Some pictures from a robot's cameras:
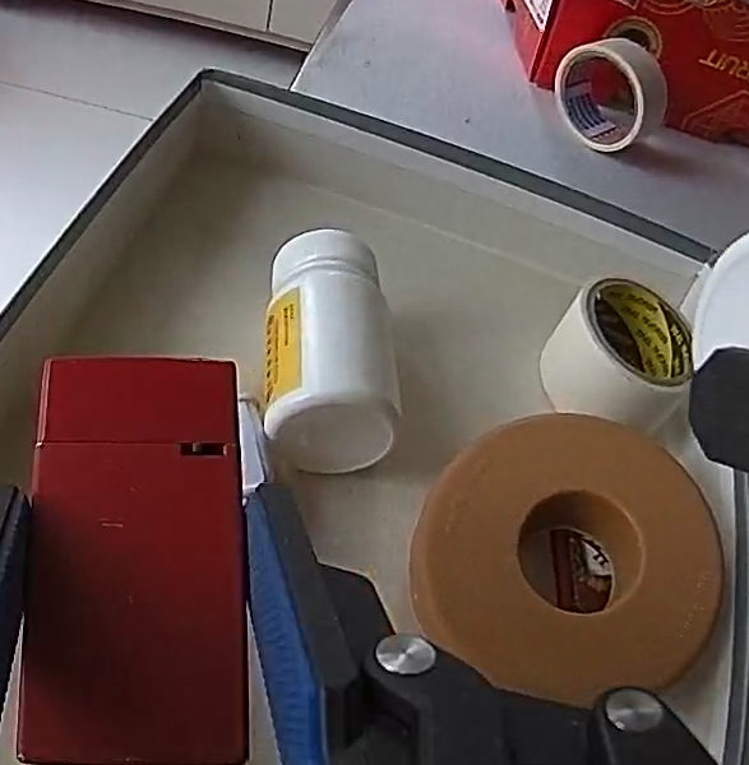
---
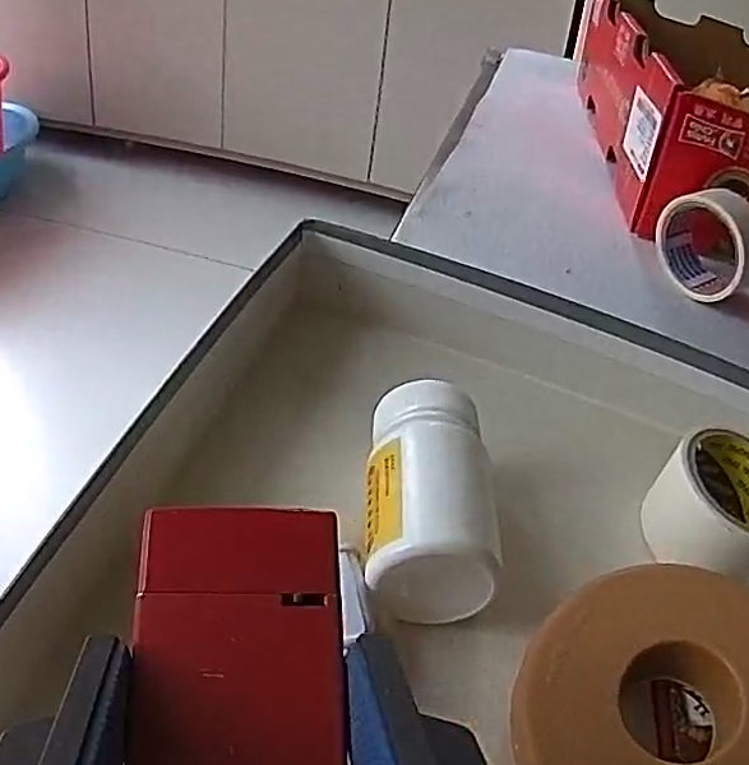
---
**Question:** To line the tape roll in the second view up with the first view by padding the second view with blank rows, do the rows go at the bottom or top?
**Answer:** Bottom.

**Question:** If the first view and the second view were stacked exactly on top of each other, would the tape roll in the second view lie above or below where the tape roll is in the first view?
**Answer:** Below.

